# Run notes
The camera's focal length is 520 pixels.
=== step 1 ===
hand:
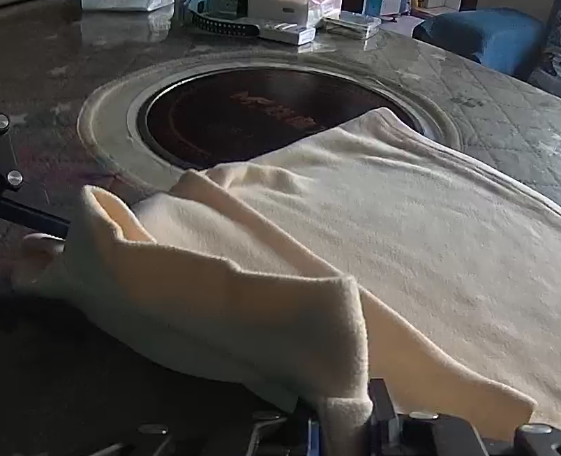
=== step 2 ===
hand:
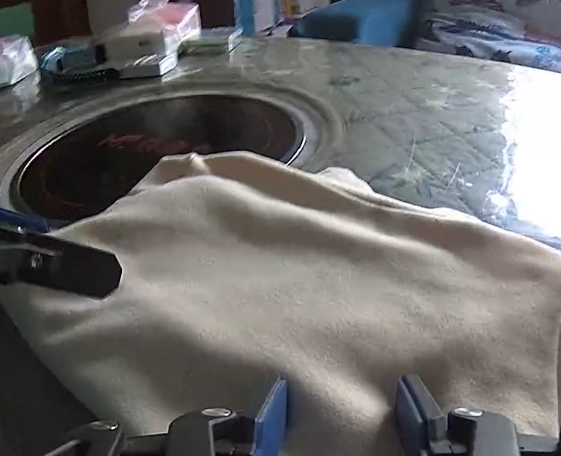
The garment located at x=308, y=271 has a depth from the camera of 18.7 centimetres.
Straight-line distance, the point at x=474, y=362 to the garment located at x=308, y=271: 7.0 centimetres.
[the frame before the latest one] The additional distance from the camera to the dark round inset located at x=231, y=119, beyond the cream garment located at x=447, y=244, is 12.9 centimetres.
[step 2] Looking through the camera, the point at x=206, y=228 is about 21.6 centimetres away.
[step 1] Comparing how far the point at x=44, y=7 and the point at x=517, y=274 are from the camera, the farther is the point at x=44, y=7.
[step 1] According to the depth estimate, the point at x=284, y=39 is 57.5 centimetres from the camera.
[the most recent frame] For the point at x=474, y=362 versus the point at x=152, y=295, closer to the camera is the point at x=474, y=362.
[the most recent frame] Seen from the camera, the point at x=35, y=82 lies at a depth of 61.8 centimetres.
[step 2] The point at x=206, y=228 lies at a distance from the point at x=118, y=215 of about 5.3 centimetres.
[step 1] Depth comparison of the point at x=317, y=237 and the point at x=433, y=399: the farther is the point at x=317, y=237.
